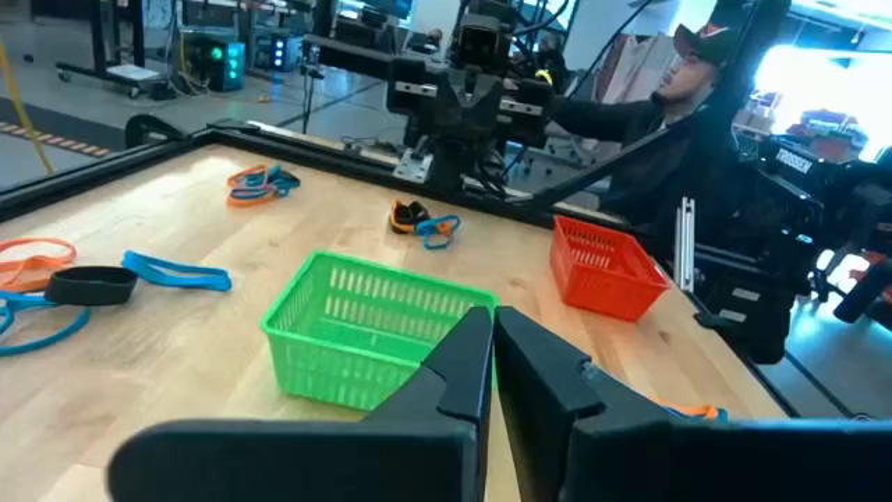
Input: What's the spacing between the jaw tips and the red basket @ (x=611, y=280)? Give it in inches. Round it.
Output: approximately 16 inches
Input: What direction, left or right, puts the gripper in line with the green basket @ (x=360, y=315)?
Output: left
Input: Approach-axis distance from fingertips to the green basket @ (x=360, y=315), please. Give it in inches. Round it.
Output: approximately 9 inches
